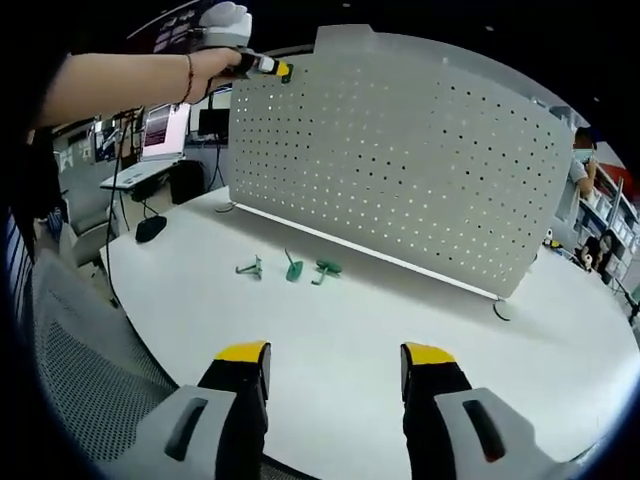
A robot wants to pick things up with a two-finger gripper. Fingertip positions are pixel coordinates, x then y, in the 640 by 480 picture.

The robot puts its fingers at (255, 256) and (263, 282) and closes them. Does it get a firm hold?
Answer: Yes

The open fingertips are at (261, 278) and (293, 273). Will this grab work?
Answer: No

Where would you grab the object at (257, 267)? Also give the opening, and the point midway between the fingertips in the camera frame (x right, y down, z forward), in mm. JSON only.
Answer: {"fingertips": [[236, 269], [267, 266]], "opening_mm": 54, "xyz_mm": [-133, 36, 328]}

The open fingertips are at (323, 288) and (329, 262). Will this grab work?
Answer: Yes

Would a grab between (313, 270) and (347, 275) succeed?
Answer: Yes

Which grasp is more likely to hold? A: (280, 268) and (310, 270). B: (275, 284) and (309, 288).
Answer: A

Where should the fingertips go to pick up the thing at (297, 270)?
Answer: [[282, 268], [308, 269]]

